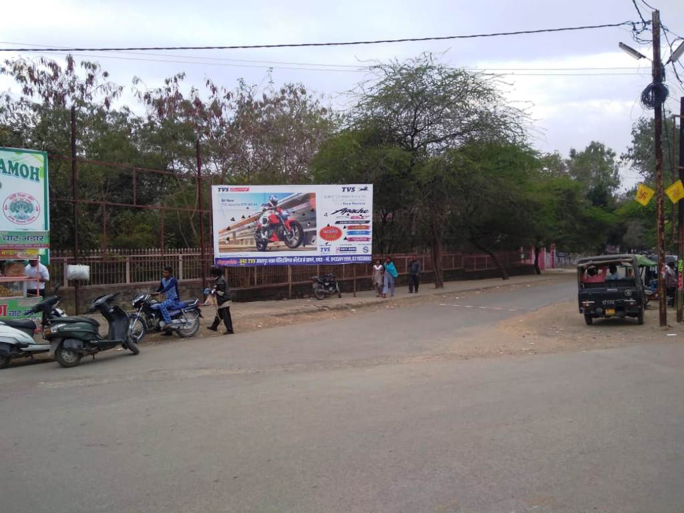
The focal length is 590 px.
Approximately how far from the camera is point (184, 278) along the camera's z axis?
62.3 feet

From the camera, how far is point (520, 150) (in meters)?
31.2

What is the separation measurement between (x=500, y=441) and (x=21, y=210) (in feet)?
37.0

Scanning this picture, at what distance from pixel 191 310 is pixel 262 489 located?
9396mm

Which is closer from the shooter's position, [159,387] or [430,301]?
[159,387]

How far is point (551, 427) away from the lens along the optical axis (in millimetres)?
5883

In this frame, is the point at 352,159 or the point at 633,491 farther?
the point at 352,159

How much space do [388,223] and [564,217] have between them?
58.0 ft

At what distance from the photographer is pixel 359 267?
84.5ft

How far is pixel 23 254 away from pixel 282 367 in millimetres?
6426

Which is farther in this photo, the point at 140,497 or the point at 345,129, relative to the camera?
the point at 345,129

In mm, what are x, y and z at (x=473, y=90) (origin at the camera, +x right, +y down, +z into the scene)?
(5946, -7520, 26672)

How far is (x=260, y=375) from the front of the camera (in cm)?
916

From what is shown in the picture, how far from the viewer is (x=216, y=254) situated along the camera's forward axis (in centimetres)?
1902

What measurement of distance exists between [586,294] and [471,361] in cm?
599

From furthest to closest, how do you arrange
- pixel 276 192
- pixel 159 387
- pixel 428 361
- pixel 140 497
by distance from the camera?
pixel 276 192 → pixel 428 361 → pixel 159 387 → pixel 140 497

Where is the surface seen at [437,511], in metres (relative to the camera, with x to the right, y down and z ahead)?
(0.64, 1.73, 3.98)

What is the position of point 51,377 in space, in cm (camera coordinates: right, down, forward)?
(-453, 189, 918)

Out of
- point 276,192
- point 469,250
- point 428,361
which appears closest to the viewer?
point 428,361

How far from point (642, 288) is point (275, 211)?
441 inches

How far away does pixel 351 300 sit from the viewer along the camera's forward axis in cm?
2178

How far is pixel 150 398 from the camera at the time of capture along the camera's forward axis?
746cm

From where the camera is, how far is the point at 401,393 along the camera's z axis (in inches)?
298
